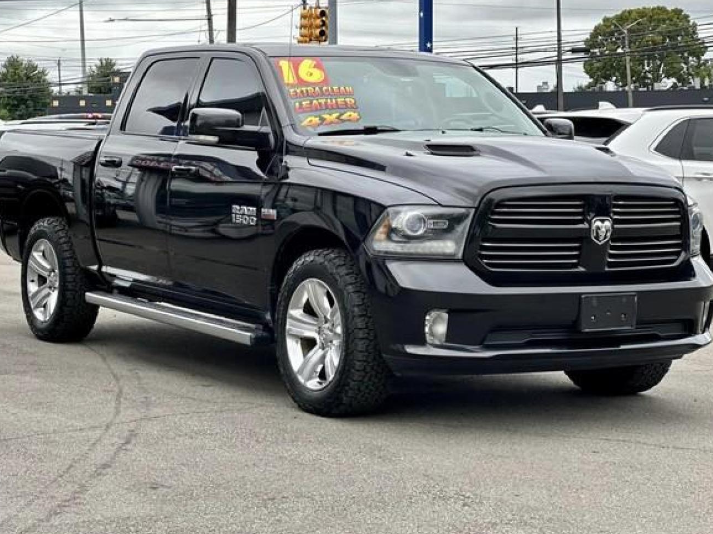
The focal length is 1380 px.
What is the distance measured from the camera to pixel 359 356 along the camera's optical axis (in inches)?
256

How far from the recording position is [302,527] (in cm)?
493

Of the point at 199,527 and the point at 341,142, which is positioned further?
the point at 341,142

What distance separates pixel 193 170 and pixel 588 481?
3259mm

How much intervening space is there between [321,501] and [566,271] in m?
1.89

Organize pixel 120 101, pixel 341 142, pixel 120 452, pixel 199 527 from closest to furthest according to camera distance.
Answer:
pixel 199 527
pixel 120 452
pixel 341 142
pixel 120 101

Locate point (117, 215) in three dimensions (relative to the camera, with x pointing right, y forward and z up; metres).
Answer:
(-1.50, 8.62, 0.32)

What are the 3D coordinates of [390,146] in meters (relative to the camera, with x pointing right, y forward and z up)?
(0.18, 7.02, 0.62)

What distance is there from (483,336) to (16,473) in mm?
2161

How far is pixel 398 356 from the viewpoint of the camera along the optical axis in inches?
252

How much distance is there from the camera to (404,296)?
20.6 ft

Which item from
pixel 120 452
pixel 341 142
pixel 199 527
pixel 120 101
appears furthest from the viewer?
pixel 120 101

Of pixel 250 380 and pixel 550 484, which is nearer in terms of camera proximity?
pixel 550 484

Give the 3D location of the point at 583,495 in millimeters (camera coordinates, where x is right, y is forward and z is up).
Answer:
(890, 5395, -896)

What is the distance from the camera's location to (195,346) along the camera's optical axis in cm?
947

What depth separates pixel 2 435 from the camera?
21.2ft

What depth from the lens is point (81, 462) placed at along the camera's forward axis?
19.4 ft

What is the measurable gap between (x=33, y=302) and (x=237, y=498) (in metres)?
4.70

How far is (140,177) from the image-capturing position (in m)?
8.37

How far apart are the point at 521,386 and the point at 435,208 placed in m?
1.92

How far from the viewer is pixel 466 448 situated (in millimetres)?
6231

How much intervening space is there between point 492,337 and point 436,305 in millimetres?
318

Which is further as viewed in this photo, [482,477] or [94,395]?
[94,395]
